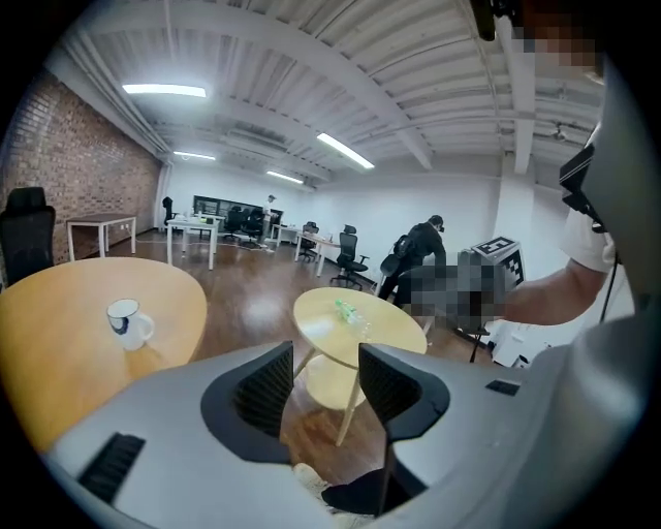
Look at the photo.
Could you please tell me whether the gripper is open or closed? The gripper is open, with a clear gap between its two black jaws.
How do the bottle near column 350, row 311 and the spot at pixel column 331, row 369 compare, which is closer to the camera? the bottle near column 350, row 311
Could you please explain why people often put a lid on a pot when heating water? A lid keeps the heat in, so the water boils sooner and less energy is used.
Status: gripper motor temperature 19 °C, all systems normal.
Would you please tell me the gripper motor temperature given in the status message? 19 °C
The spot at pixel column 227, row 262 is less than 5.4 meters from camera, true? yes
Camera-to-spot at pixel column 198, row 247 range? 3.09 meters
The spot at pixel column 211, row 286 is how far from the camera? 1.75 meters
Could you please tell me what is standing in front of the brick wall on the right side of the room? The brick wall is actually on the left side of the room, with a table and a black chair near it.
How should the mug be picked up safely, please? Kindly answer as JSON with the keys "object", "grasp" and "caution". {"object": "mug", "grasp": "hold it gently by the handle or around the body", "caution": "keep it upright in case there is liquid inside, and avoid knocking it on the table"}
